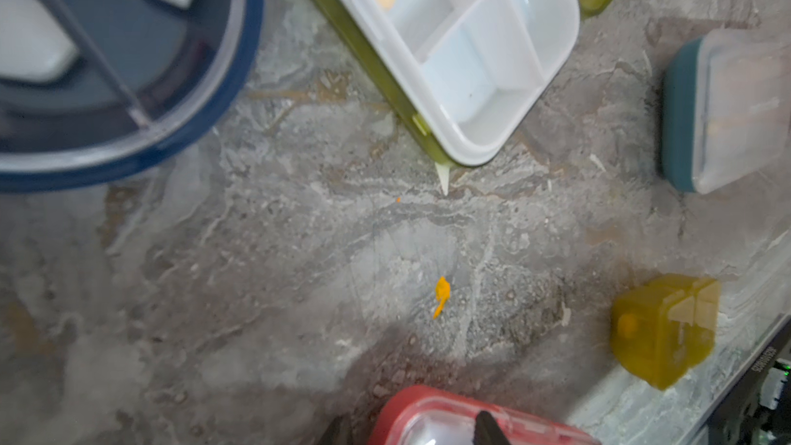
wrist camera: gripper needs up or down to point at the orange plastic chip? up
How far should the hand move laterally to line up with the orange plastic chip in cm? 1.0 right
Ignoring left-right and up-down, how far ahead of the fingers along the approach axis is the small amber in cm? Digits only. 5.3
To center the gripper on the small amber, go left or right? right
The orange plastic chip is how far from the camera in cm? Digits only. 11.1
